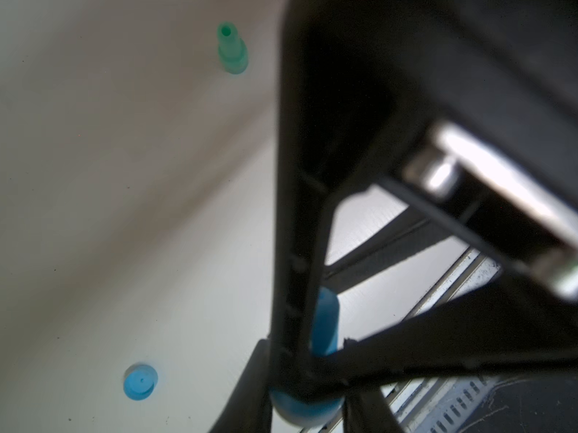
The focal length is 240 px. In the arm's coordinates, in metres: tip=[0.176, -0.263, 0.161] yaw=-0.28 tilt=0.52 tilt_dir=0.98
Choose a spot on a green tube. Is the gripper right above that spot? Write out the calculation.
Green tube: pixel (232, 51)
Going straight down, the gripper lands at: (281, 272)
Gap right in the picture ≈ -0.044 m
Gap up in the picture ≈ 0.189 m
Picture right, in the arm's axes = (cos(yaw), sin(yaw)) = (cos(-0.28), sin(-0.28)) = (0.961, -0.276)
Picture up, in the arm's axes = (-sin(yaw), cos(yaw)) = (0.276, 0.961)
Move = gap right × picture right + gap up × picture up = -0.044 × (0.961, -0.276) + 0.189 × (0.276, 0.961) = (0.010, 0.194) m
Goal = tip + move = (0.176, -0.263) + (0.010, 0.194) = (0.186, -0.069) m
Distance to move = √(0.010² + 0.194²) = 0.194 m
Lined up (within 0.02 m)? 0.194 ≥ 0.02, so no
